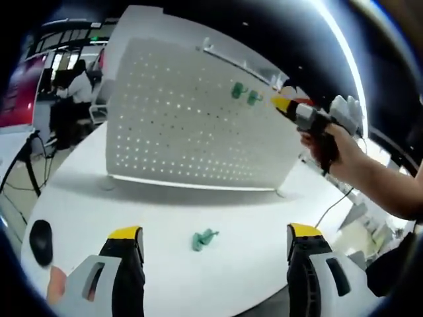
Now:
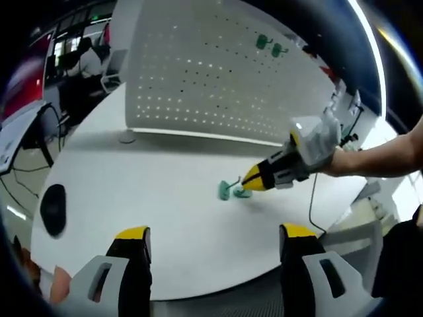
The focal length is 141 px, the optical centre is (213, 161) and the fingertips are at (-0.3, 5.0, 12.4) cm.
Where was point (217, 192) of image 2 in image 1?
[191, 244]
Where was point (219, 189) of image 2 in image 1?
[193, 241]
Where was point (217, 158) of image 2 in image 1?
[192, 210]
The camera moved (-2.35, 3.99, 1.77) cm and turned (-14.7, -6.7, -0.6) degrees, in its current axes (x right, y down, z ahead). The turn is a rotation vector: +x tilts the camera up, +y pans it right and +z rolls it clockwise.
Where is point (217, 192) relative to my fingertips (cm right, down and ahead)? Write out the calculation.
In image 1: (191, 244)
Lens distortion: too large to triangulate
Depth ≈ 28.2 cm
Right of the camera = (x − centre x) × depth / focal length = (217 − 213) × 28.2 / 141 = 0.8 cm
Down from the camera = (y − centre y) × depth / focal length = (192 − 161) × 28.2 / 141 = 6.2 cm
Offset = (right, down, depth) − fingertips = (0.8, 6.2, 28.2) − (-0.3, 5.0, 12.4) = (1.1, 1.2, 15.8) cm
Between the fingers? no
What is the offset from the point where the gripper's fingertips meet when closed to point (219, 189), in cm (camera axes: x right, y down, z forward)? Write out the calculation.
In image 1: (193, 241)
Lens distortion: too large to triangulate
Depth ≈ 28.1 cm
Right of the camera = (x − centre x) × depth / focal length = (219 − 213) × 28.1 / 141 = 1.2 cm
Down from the camera = (y − centre y) × depth / focal length = (189 − 161) × 28.1 / 141 = 5.6 cm
Offset = (right, down, depth) − fingertips = (1.2, 5.6, 28.1) − (-0.3, 5.0, 12.4) = (1.5, 0.6, 15.7) cm
Between the fingers? no
